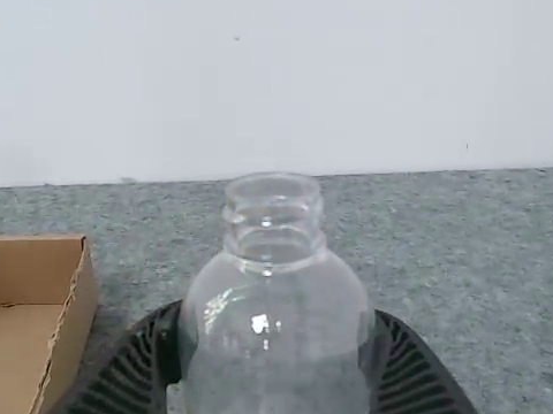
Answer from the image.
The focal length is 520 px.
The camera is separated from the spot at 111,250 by 41.3 cm.
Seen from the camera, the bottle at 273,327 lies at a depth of 11.1 cm.
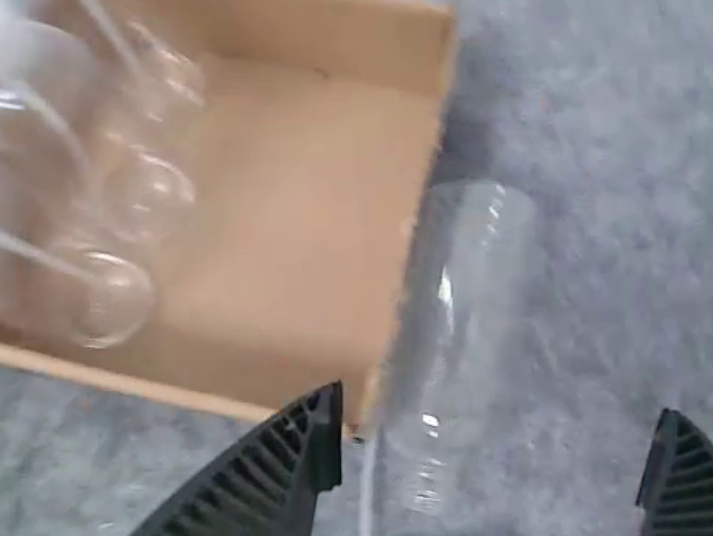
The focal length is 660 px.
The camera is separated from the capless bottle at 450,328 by 25.6 cm.
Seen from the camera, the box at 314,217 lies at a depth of 28.2 cm.
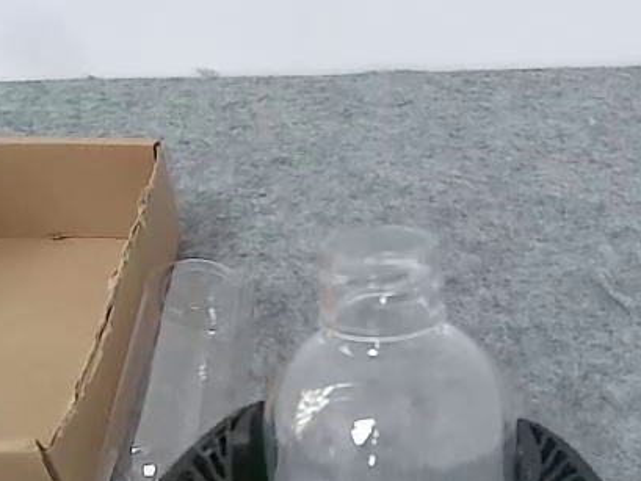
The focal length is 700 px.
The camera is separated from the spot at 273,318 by 31.2 cm.
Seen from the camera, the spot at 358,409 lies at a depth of 12.7 cm.
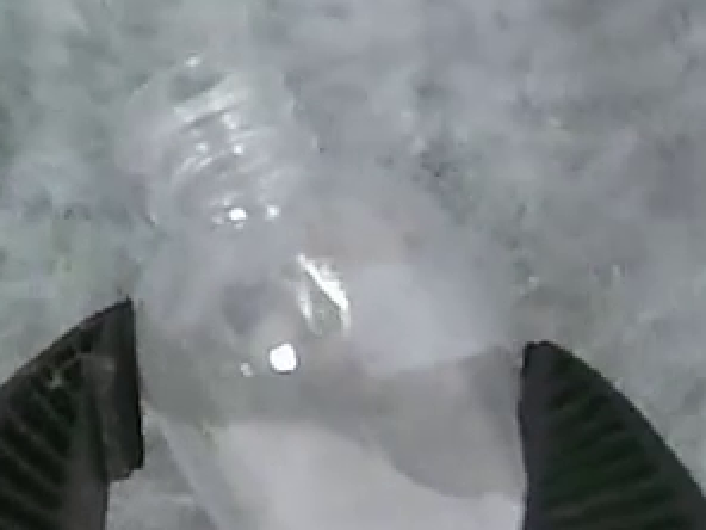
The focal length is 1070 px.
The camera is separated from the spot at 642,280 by 16.6 cm.
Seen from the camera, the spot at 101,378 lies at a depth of 11.8 cm.
